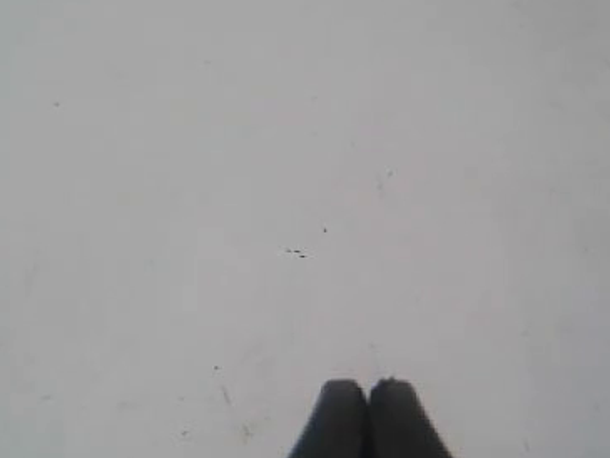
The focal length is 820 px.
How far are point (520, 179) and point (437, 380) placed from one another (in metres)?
0.11

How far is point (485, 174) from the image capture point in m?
0.35

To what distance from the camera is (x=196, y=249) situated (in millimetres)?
335

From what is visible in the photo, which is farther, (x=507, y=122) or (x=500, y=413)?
(x=507, y=122)

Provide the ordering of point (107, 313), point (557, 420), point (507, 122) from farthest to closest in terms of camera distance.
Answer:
point (507, 122) → point (107, 313) → point (557, 420)

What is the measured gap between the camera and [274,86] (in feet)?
1.35

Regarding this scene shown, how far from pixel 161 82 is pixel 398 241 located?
168 mm

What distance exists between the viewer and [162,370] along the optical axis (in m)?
0.29

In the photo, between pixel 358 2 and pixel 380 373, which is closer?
pixel 380 373

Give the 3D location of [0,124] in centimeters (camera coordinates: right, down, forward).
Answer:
(-14.8, -5.1, 41.3)

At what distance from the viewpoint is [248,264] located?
1.069ft

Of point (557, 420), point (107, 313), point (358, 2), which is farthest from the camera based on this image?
point (358, 2)

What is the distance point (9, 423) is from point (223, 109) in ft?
0.59

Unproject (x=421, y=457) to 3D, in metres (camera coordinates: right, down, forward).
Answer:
(0.013, 0.026, 0.092)

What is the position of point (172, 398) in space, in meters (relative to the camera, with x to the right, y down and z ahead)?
(-0.045, 0.058, 0.285)

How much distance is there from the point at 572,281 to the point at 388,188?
88 mm

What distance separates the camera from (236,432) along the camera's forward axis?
0.27m

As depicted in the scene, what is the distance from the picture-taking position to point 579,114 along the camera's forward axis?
371mm

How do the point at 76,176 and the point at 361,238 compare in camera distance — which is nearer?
the point at 361,238

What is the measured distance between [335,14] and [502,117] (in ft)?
0.42

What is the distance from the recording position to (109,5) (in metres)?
0.49

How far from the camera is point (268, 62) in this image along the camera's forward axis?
428 mm
